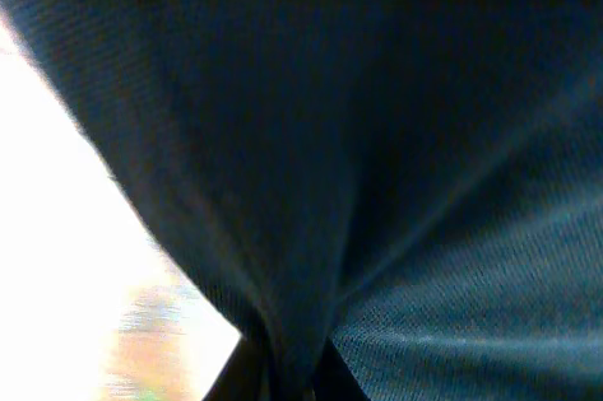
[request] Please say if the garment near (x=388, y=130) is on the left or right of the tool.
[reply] right
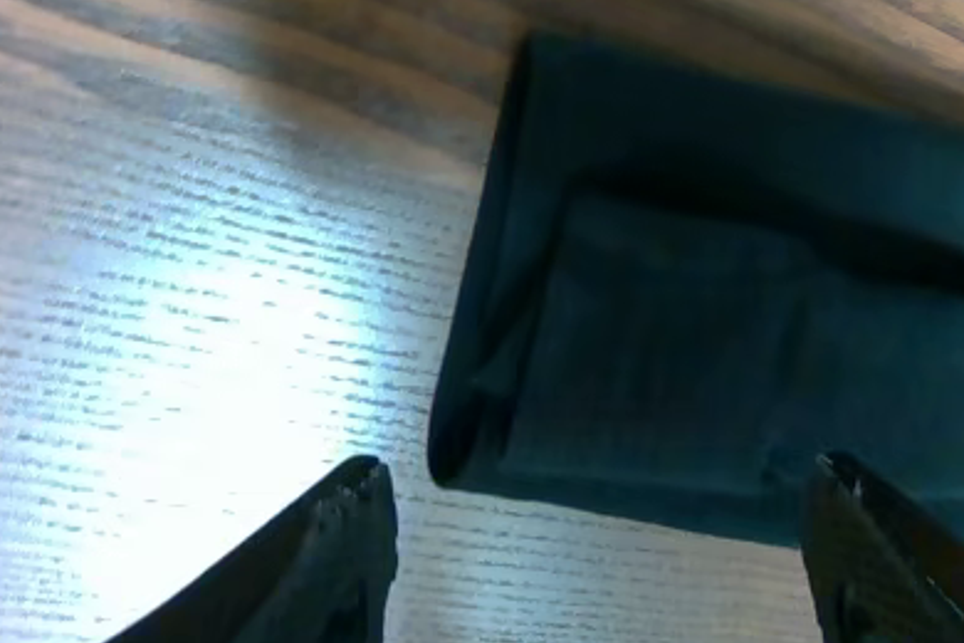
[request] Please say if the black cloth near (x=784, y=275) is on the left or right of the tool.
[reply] right
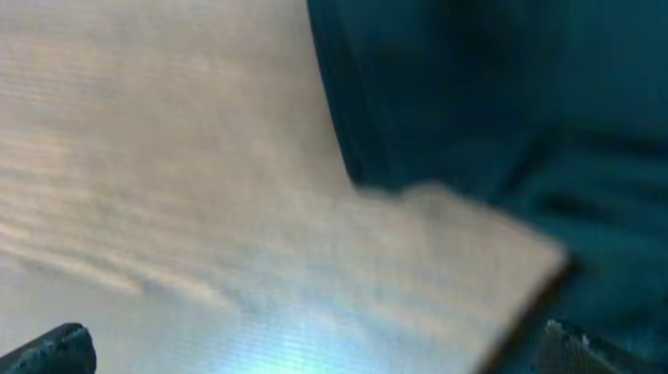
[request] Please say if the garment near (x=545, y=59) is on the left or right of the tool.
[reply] right
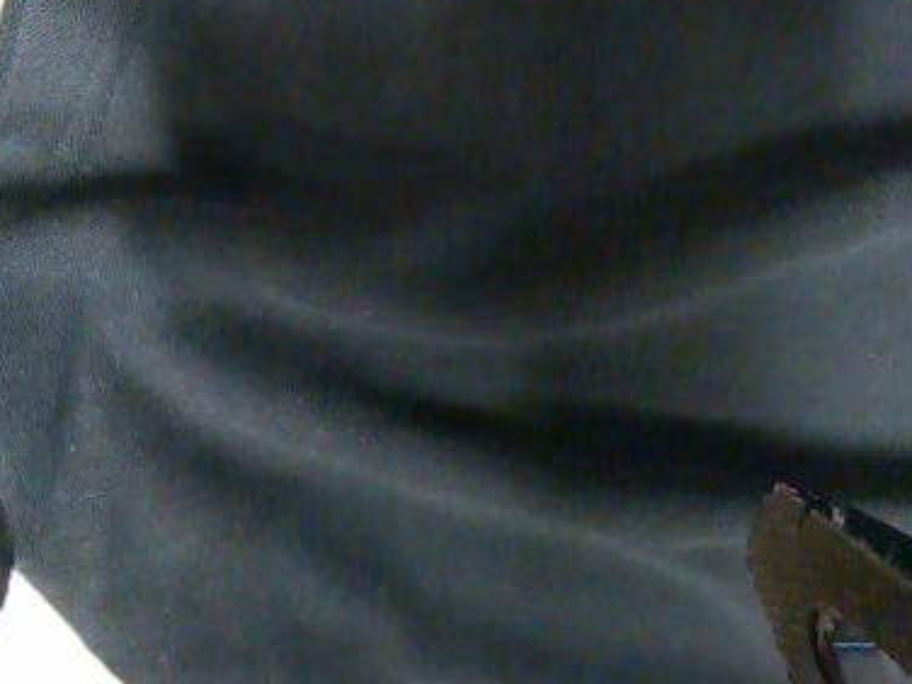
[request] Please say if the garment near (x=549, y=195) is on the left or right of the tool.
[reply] right
